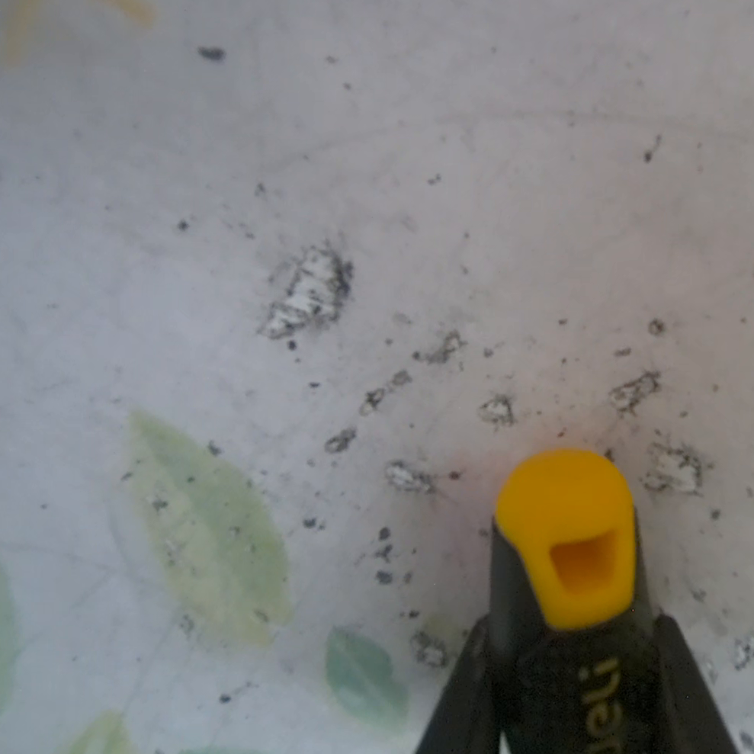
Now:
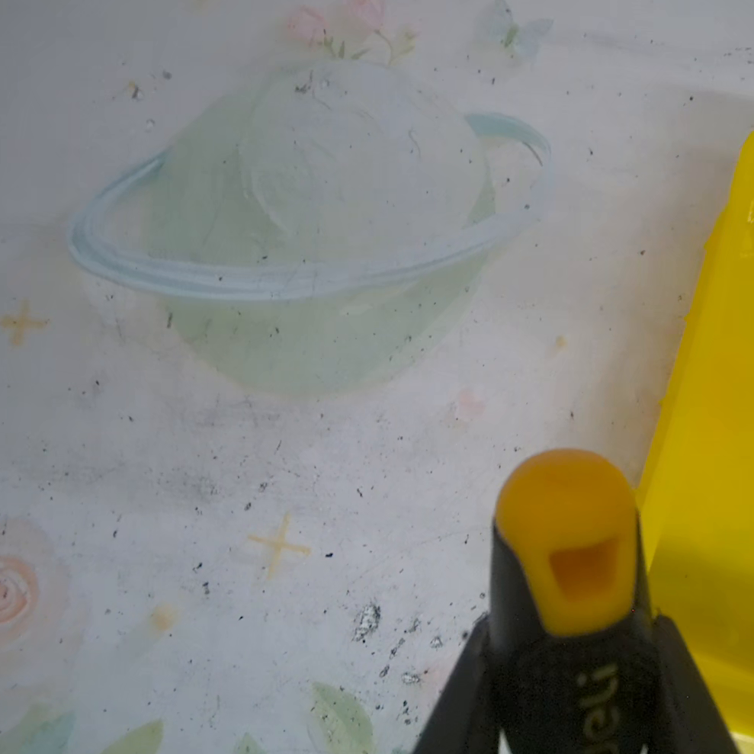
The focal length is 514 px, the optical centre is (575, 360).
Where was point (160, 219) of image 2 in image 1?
out of view
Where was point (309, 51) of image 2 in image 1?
out of view
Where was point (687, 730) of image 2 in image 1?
on the gripper
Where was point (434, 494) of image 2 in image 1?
out of view
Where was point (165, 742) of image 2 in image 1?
out of view
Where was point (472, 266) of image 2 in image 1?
out of view
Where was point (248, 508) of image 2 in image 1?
out of view
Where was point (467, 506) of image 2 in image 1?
[682, 41]
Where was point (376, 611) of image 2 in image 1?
[341, 270]
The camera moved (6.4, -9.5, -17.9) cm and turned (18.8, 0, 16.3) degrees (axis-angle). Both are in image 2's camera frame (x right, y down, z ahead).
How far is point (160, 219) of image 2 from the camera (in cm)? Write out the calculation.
In image 1: out of view, so can't triangulate
Estimated depth ≈ 29.4 cm
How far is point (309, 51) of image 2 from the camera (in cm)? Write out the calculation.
In image 1: out of view, so can't triangulate
Estimated depth ≈ 31.5 cm
